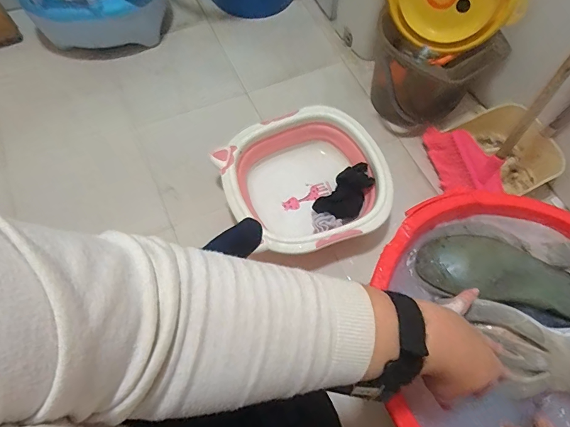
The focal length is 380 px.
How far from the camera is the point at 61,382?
0.184 metres

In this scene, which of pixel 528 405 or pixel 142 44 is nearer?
pixel 528 405

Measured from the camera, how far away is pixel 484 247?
0.461m

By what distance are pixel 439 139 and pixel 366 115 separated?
212 mm

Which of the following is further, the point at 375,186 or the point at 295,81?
the point at 295,81

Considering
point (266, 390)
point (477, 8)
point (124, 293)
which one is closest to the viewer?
point (124, 293)

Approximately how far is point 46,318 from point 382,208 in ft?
2.167

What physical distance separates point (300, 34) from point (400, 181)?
51.7cm

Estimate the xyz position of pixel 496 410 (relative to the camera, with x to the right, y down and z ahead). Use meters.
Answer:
(0.237, 0.221, 0.411)

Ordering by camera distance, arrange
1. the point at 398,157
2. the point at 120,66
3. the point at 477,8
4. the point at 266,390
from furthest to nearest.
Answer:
1. the point at 120,66
2. the point at 398,157
3. the point at 477,8
4. the point at 266,390

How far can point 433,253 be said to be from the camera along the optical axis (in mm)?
474

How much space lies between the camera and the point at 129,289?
21.8cm

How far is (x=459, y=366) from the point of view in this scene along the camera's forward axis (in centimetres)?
29.9

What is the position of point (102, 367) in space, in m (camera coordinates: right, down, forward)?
(-0.093, 0.079, 0.199)

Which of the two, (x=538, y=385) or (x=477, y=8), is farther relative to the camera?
(x=477, y=8)

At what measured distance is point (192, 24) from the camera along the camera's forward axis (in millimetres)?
1148

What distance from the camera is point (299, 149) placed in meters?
0.897

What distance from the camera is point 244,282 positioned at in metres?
0.258

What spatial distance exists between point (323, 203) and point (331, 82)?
1.267 ft

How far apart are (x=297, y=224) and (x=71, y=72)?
737 millimetres

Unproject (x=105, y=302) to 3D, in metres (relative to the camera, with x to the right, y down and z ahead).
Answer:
(-0.093, 0.047, 0.204)

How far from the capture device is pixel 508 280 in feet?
1.442

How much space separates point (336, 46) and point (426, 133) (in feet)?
1.221
